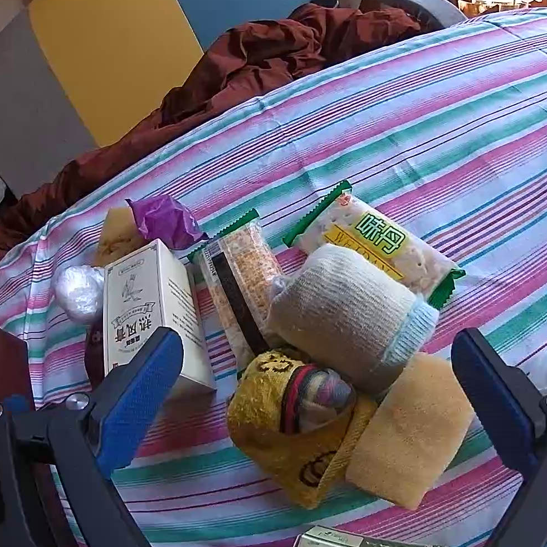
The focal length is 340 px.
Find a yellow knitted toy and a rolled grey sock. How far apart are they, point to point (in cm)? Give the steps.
Yellow knitted toy: at (290, 419), depth ≈ 13.4 cm
Rolled grey sock: at (351, 308), depth ≈ 14.7 cm
Gap in the image plane ≈ 5.6 cm
Depth gap = 14.7 - 13.4 = 1.3 cm
Distance = √(gap in the image plane² + depth gap²) = √(5.6² + 1.3²) = 5.7 cm
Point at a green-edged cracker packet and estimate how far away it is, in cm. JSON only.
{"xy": [379, 242], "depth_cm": 20.4}
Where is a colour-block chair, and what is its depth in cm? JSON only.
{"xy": [128, 25], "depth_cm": 64.2}
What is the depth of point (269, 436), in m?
0.135
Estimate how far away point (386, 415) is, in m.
0.116
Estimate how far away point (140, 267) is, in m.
0.204
